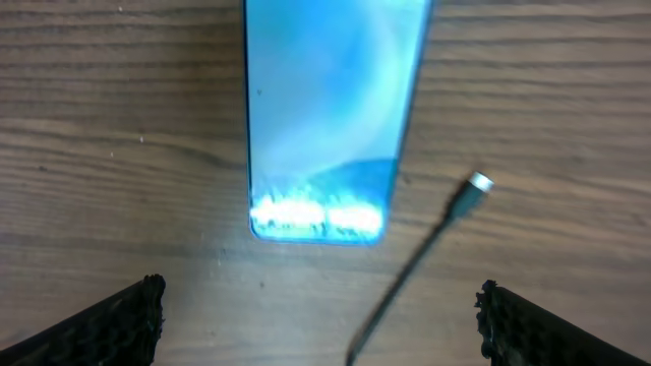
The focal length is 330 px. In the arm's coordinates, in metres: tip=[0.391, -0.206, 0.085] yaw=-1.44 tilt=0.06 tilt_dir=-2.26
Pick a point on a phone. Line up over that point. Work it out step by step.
Phone: at (333, 49)
Where the gripper would land: (318, 172)
Error right in the image ≈ 0.006 m
Error up in the image ≈ 0.059 m
Image right, in the arm's axes = (cos(yaw), sin(yaw)) = (cos(-1.44), sin(-1.44)) = (0.130, -0.991)
Image up, in the arm's axes = (-sin(yaw), cos(yaw)) = (0.991, 0.130)
Move = error right · image right + error up · image up = 0.006 · (0.130, -0.991) + 0.059 · (0.991, 0.130) = (0.059, 0.002) m
Goal = tip + move = (0.391, -0.206) + (0.059, 0.002) = (0.450, -0.204) m
Distance to move = √(0.059² + 0.002²) = 0.059 m
Lined up to begin with (within 0.02 m)? 0.059 ≥ 0.02, so no
